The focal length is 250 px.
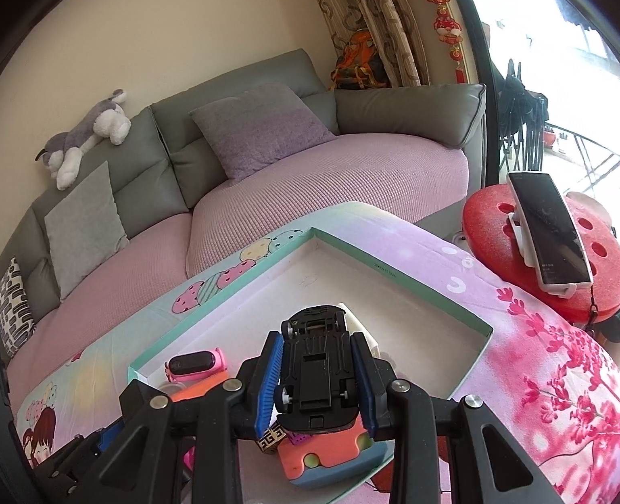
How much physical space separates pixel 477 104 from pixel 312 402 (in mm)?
879

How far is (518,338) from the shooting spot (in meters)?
0.14

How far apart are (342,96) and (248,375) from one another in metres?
1.21

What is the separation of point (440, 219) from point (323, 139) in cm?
48.8

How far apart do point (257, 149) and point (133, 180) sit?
1.808ft

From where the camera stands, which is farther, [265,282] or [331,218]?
[331,218]

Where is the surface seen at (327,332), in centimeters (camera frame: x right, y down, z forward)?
(0.8, 3.8, 11.4)

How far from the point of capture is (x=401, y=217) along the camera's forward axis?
0.55 m

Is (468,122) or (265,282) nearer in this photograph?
(265,282)

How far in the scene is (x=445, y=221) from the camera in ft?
2.15

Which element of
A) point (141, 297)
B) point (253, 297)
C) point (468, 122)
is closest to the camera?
point (253, 297)

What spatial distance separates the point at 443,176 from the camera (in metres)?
0.58

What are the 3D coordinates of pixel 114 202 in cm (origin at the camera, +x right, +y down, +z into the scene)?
(-73.3, -20.4, 70.8)

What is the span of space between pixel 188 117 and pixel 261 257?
851mm

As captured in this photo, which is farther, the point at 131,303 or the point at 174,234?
the point at 174,234

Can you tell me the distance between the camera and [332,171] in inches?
22.14

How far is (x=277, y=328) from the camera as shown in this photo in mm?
237

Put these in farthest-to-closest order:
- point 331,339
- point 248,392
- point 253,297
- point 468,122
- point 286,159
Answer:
point 286,159, point 468,122, point 253,297, point 331,339, point 248,392

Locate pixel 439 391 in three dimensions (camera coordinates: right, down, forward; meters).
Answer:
(0.095, 0.099, 0.142)

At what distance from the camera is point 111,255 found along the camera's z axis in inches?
26.03

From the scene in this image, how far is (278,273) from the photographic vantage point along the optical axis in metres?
0.30

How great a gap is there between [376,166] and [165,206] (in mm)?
765

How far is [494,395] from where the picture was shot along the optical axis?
0.12 meters
